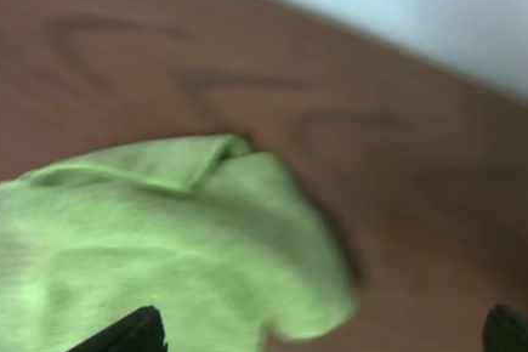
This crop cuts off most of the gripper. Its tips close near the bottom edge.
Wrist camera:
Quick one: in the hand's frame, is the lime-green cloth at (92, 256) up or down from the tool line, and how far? Down 8.0 cm.
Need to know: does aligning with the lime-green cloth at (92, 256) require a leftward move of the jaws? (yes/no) Yes.
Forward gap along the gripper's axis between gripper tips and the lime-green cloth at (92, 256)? 15.4 cm.
